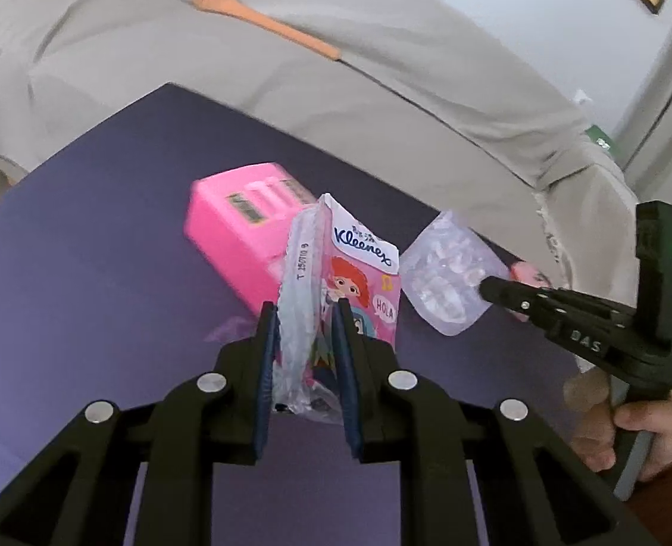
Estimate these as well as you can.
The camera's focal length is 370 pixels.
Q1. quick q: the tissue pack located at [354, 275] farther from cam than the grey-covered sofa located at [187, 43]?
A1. no

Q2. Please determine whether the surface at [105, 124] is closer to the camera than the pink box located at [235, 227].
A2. no

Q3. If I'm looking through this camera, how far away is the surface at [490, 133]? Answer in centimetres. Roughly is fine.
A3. 88 cm

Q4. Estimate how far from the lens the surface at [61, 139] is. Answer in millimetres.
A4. 439 mm

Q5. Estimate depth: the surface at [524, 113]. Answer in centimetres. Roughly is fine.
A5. 84 cm

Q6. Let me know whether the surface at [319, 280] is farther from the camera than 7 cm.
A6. yes

